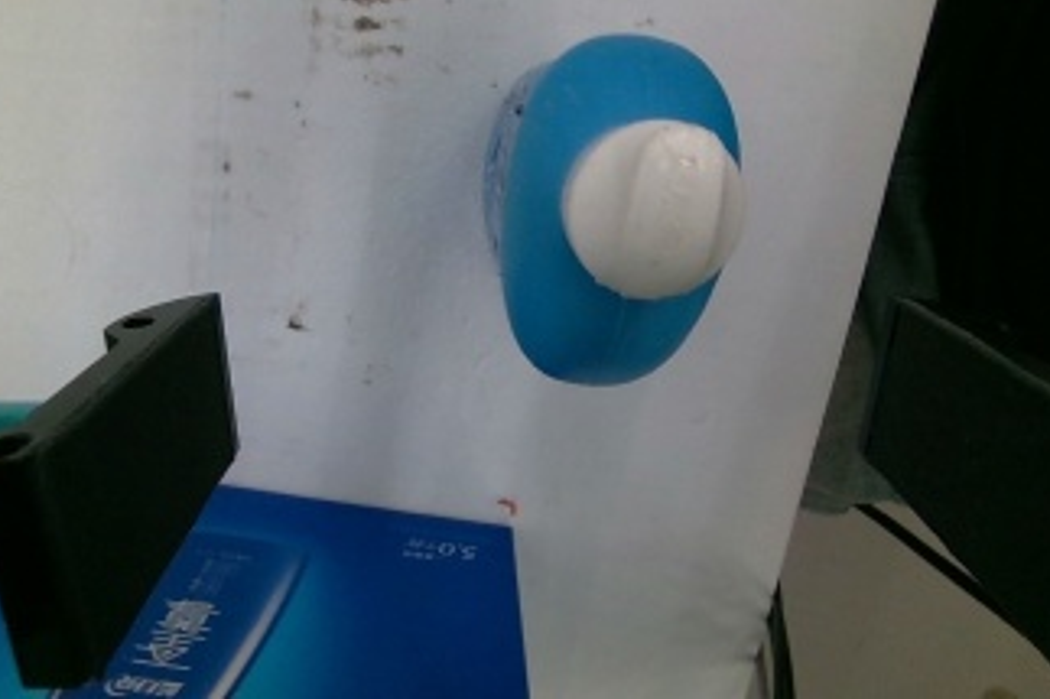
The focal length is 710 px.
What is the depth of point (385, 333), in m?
0.33
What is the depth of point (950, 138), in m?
0.37
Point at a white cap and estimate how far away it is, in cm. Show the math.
Pixel: (655, 203)
Opposite edges: (564, 209), (742, 209)
Span in the image = 742 - 564 = 178 px
Actual span: about 3.1 cm
Distance from the camera = focal length * actual span / span in the image = 710 * 3.1 / 178 = 12.4 cm
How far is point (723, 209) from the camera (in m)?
0.12
